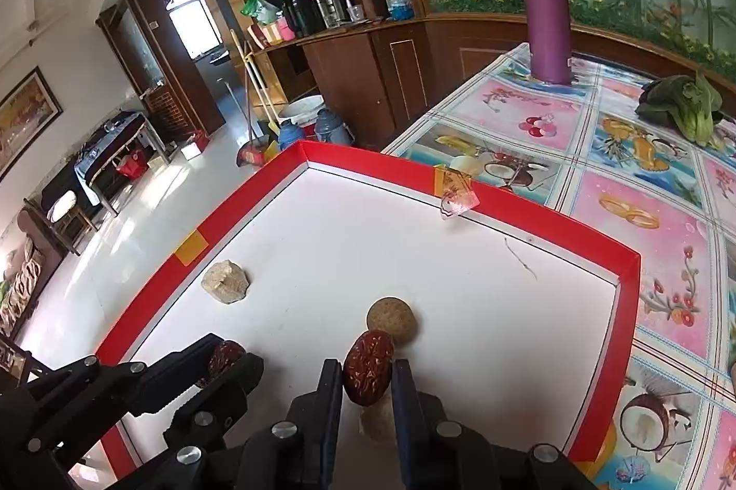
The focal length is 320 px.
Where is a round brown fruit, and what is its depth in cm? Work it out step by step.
Pixel: (391, 315)
Edge pixels: (371, 306), (416, 332)
Size in the image = sqrt((416 - 371)^2 + (332 - 306)^2) = 52 px
Physical size ≈ 2.4 cm
Depth = focal length * physical size / size in the image = 320 * 2.4 / 52 = 14.8 cm
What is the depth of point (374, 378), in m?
0.115
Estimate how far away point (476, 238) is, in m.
0.185
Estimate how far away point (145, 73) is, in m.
2.735
